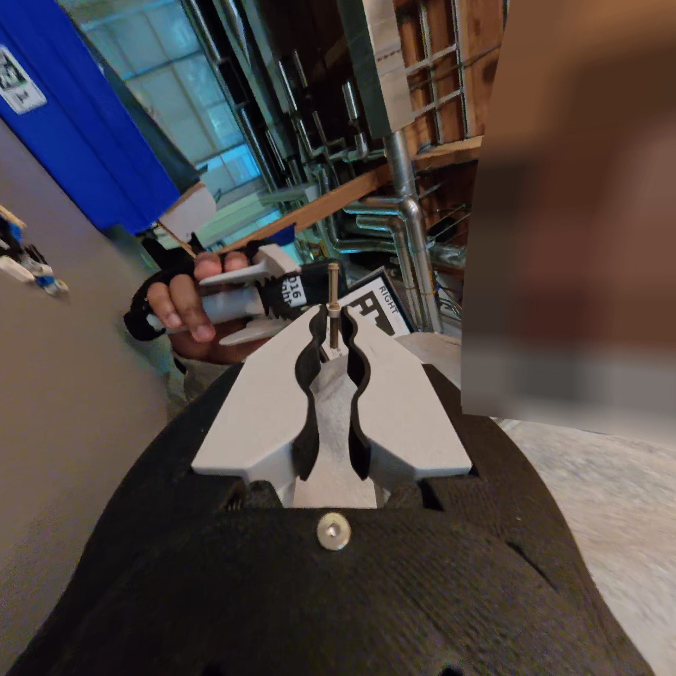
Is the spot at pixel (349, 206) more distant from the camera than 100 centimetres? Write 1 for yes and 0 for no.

1

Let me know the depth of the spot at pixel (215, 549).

4.8 centimetres

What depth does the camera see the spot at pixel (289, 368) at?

9.4 centimetres

